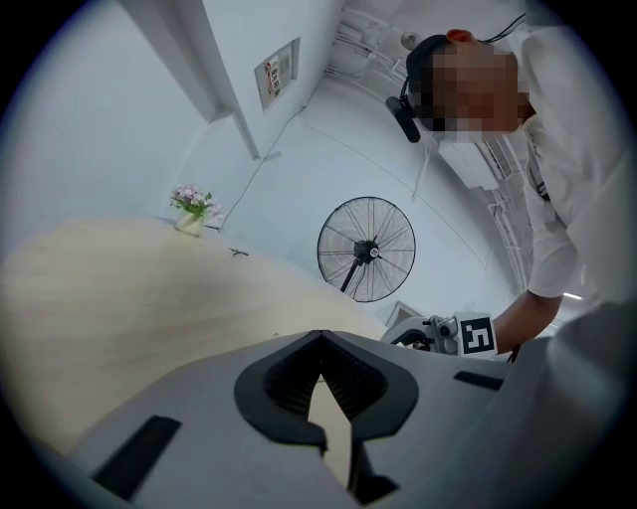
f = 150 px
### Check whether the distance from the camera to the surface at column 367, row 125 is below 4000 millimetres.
Yes.

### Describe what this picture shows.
A fisheye view past a gripper's dark jaws shows a person in a white top leaning in beside a pale table, with flowers and a fan in a white-walled room.

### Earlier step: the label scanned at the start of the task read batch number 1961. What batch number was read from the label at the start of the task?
Batch number 1961

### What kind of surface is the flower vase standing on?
A pale, wood-coloured tabletop

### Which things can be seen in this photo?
A round black fan, a vase of flowers, a pale tabletop, a person in a white shirt, and gripper devices are in view.

